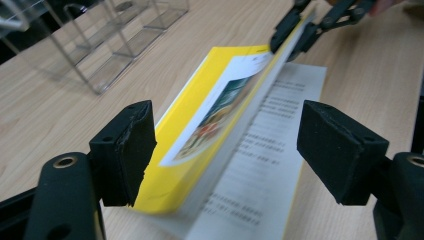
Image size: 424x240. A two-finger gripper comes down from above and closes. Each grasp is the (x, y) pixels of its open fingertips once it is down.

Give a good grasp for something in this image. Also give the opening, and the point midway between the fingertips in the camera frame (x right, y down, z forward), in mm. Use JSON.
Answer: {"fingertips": [[225, 125], [252, 148]], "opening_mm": 34, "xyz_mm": [23, 15, 193]}

